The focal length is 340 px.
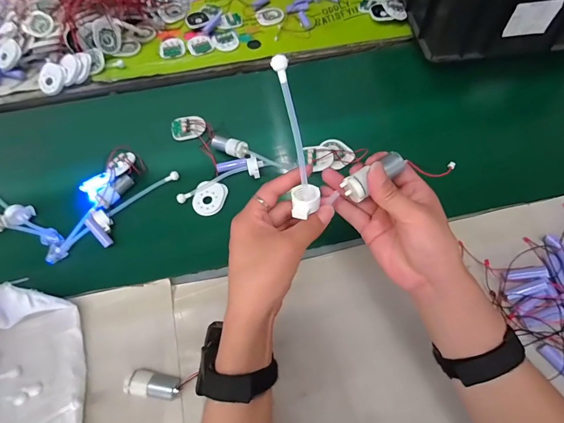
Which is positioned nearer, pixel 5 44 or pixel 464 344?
pixel 464 344

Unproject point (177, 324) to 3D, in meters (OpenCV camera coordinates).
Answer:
(-0.135, 0.146, 0.443)

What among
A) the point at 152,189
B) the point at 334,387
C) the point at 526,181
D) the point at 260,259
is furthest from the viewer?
the point at 526,181

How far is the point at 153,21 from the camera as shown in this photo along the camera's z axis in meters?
0.735

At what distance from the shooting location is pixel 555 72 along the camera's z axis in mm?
963

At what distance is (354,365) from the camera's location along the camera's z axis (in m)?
0.412

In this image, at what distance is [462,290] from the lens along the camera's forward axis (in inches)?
12.22

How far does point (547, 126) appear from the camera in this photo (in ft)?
3.469

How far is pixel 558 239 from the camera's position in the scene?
18.90 inches

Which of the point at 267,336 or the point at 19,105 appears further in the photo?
the point at 19,105

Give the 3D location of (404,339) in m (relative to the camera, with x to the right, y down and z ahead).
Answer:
(0.150, 0.157, 0.420)

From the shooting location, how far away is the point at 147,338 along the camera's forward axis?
0.436 meters

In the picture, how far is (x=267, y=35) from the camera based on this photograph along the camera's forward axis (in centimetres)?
72.0

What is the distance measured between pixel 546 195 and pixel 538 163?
11.5cm

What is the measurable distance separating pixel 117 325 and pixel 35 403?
12.2 centimetres

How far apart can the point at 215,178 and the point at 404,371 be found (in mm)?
378

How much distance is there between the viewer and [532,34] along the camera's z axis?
63.9 cm

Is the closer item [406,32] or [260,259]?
[260,259]

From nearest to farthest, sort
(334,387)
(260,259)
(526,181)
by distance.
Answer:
1. (260,259)
2. (334,387)
3. (526,181)

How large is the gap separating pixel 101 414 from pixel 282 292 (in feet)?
0.967

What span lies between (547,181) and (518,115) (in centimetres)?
24.4

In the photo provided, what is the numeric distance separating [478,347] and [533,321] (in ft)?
0.587

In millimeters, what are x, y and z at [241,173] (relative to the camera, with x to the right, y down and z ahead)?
(-65, -61, 553)
